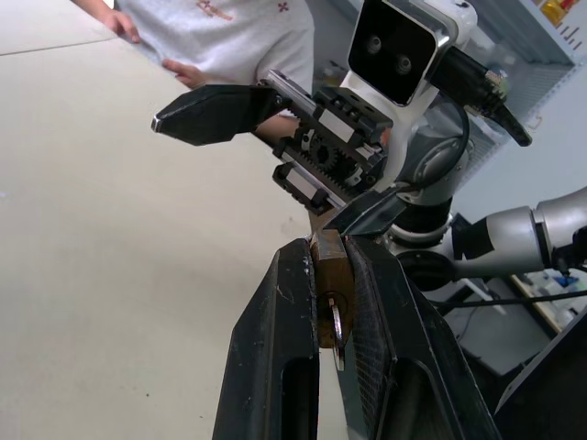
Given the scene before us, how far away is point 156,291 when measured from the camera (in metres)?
0.232

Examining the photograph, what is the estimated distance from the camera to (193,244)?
29.2 centimetres

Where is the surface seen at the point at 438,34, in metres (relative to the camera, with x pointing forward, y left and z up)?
(0.144, -0.058, 0.076)

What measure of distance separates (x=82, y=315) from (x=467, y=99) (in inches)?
8.47

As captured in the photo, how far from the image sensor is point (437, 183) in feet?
0.894

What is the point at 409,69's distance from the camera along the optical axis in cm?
15.9

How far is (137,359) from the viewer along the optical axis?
191 millimetres

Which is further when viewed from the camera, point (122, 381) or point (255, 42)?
point (255, 42)

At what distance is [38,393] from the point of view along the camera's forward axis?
15.1cm

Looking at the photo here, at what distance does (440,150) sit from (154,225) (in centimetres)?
21.9

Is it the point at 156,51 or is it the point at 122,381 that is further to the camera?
the point at 156,51

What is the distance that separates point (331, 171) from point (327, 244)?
93 millimetres

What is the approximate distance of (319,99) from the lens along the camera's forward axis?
0.168 meters

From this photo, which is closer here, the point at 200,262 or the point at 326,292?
the point at 326,292

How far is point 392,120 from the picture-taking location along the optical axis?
17.9cm

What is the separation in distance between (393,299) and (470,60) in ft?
0.413

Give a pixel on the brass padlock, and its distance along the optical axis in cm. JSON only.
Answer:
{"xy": [326, 285], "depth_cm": 8.8}

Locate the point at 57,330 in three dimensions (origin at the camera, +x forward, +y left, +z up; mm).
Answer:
(174, 116, -53)
